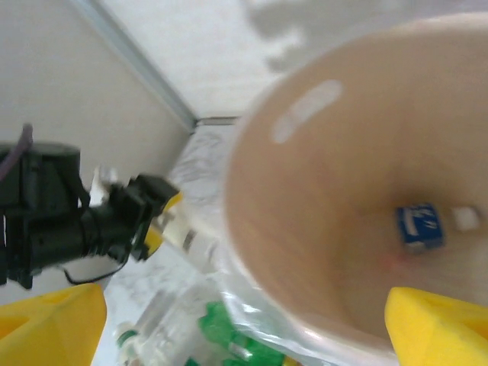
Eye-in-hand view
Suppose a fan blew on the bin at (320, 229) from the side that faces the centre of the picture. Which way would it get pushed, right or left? Right
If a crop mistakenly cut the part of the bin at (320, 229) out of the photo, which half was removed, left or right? Right
